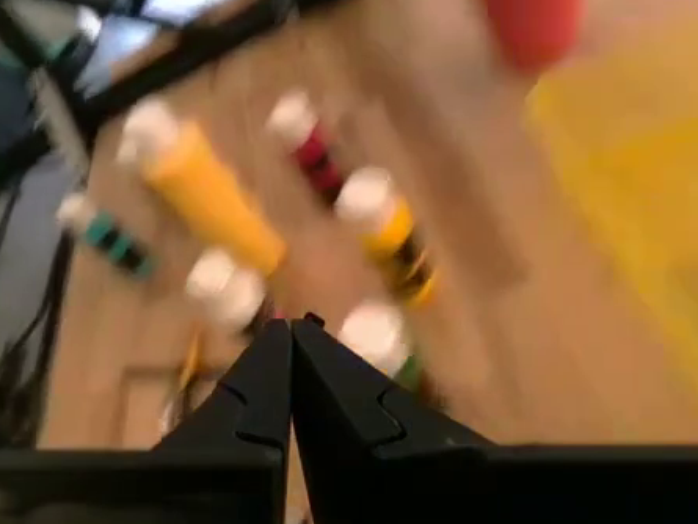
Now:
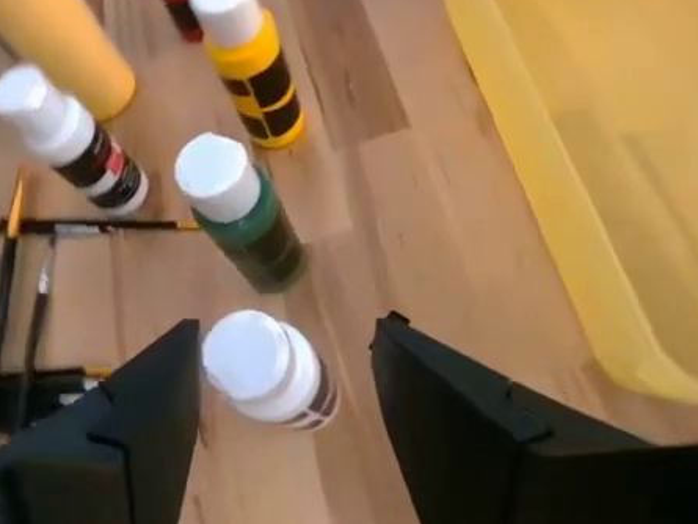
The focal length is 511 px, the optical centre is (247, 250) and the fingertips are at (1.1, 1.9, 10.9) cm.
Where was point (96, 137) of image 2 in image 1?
[265, 300]
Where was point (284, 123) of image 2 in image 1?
[419, 284]
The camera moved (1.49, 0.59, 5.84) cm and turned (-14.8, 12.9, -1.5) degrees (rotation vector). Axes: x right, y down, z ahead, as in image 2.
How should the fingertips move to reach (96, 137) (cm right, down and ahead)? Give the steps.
Match in image 1: (265, 300)
Lens distortion: small
With the camera's turn undone = (265, 300) rotated by (14.8, -12.9, 1.5) degrees = (148, 165)
Parallax in x = 148 − 96 = 52 px
Pixels from centre = 148 − 247 = -99 px
Depth = (focal length × move right − pixels from centre × move ahead) ÷ parallax = (511 × 1.49 − (-99) × 5.84) ÷ 52 = (761.39 − (-578.16)) ÷ 52 = 1339.55 ÷ 52 = 25.8 cm
Right of the camera = (x − centre x) × depth ÷ focal length = (96 − 247) × 25.8 ÷ 511 = -7.6 cm
Down from the camera = (y − centre y) × depth ÷ focal length = (137 − 250) × 25.8 ÷ 511 = -5.7 cm
From the fingertips = (right, down, depth) − fingertips = (-7.6, -5.7, 25.8) − (1.1, 1.9, 10.9) = (-8.7, -7.6, 14.9) cm
Would the fingertips close on that exact spot? no
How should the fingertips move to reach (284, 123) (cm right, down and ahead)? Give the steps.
Match in image 1: (419, 284)
Lens distortion: small
With the camera's turn undone = (419, 284) rotated by (14.8, -12.9, 1.5) degrees = (300, 155)
Parallax in y = 155 − 123 = 32 px
Pixels from centre = 155 − 250 = -95 px
Depth = (focal length × move down − pixels from centre × move ahead) ÷ parallax = (511 × 0.59 − (-95) × 5.84) ÷ 32 = (301.49 − (-554.8)) ÷ 32 = 856.29 ÷ 32 = 26.8 cm
Right of the camera = (x − centre x) × depth ÷ focal length = (284 − 247) × 26.8 ÷ 511 = 1.9 cm
Down from the camera = (y − centre y) × depth ÷ focal length = (123 − 250) × 26.8 ÷ 511 = -6.7 cm
From the fingertips = (right, down, depth) − fingertips = (1.9, -6.7, 26.8) − (1.1, 1.9, 10.9) = (0.8, -8.6, 15.9) cm
Would the fingertips close on that exact spot? no
